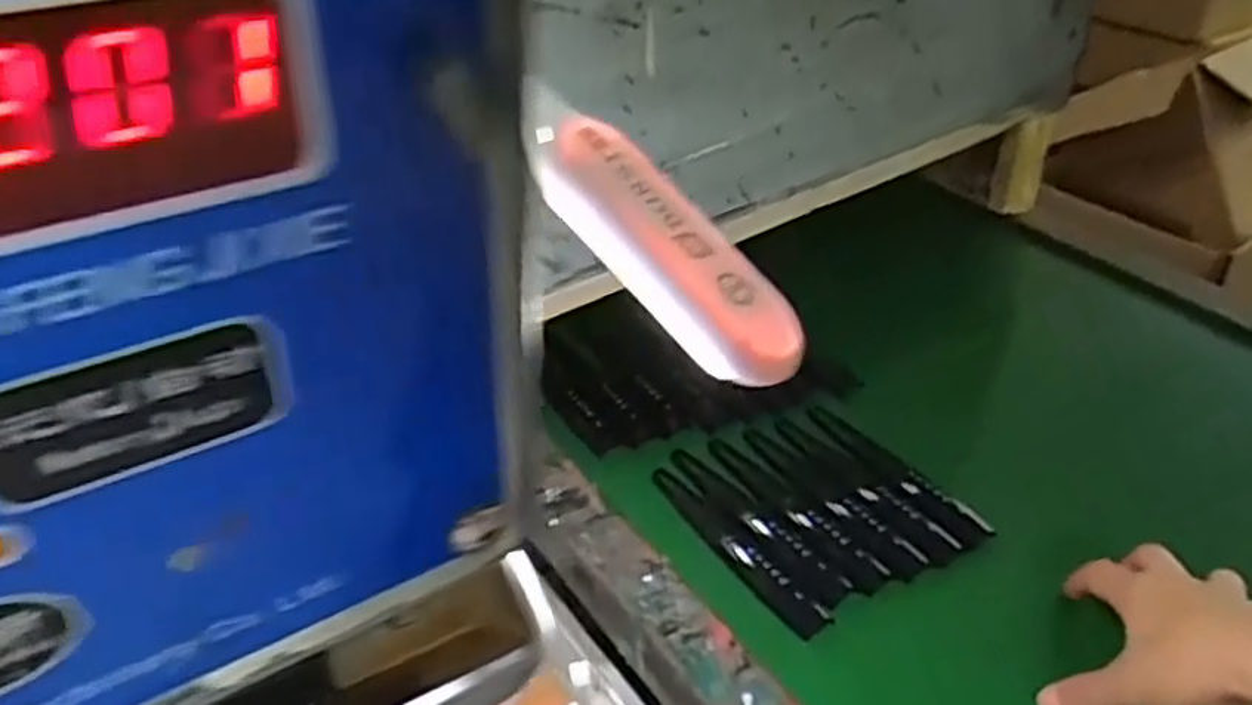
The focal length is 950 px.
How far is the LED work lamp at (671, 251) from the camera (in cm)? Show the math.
Endpoints: (553, 131), (793, 376)
Actual span ≈ 7.5 cm
Apparent span = sqrt((793 - 553)^2 + (376 - 131)^2) = 343 px
Depth = focal length * actual span / apparent span = 950 * 7.5 / 343 = 20.8 cm
